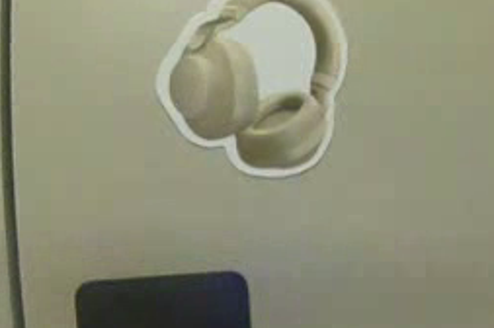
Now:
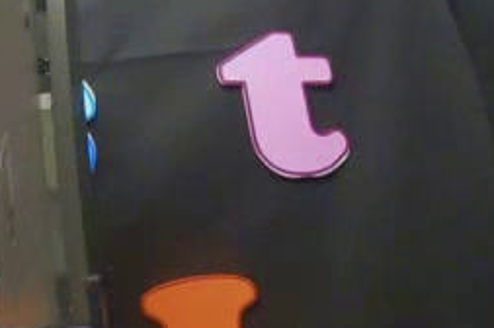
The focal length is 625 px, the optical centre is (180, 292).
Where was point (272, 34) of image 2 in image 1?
out of view
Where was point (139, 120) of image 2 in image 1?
hidden
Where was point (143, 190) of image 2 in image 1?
hidden
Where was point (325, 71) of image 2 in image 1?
out of view
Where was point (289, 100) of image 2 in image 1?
out of view
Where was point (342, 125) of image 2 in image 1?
out of view
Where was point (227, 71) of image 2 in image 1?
out of view
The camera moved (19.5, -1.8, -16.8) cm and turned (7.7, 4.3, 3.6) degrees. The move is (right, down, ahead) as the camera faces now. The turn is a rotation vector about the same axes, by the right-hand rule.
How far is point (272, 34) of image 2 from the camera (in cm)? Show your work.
In image 1: out of view, so can't triangulate
Depth: about 86.1 cm
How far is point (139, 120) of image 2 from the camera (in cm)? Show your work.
In image 1: hidden, so can't triangulate
Depth: about 83.7 cm
